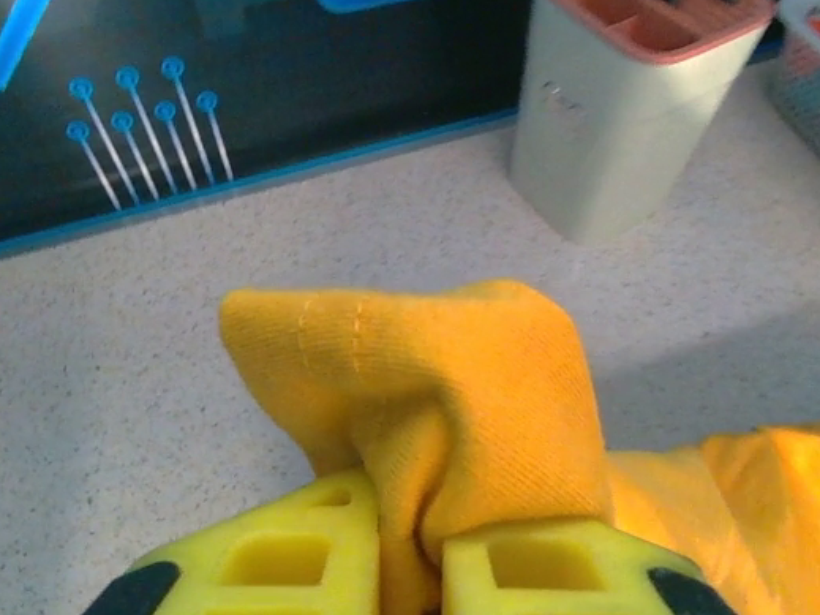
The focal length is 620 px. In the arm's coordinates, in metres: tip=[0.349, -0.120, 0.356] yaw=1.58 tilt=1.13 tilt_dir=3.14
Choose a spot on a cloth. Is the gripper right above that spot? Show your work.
Cloth: pixel (457, 394)
Where the gripper would land: (411, 501)
Gap right in the image: about 0.004 m
Gap up in the image: about 0.002 m
Image right, in the arm's axes = (cos(yaw), sin(yaw)) = (cos(1.58), sin(1.58)) = (-0.009, 1.000)
Image up, in the arm's axes = (-sin(yaw), cos(yaw)) = (-1.000, -0.009)
Move = gap right * image right + gap up * image up = 0.004 * (-0.009, 1.000) + 0.002 * (-1.000, -0.009) = (-0.002, 0.004) m
Goal = tip + move = (0.349, -0.120) + (-0.002, 0.004) = (0.347, -0.116) m
Distance to move = sqrt((-0.002)^2 + 0.004^2) = 0.004 m
Lined up (within 0.02 m)? 0.004 < 0.02, so yes
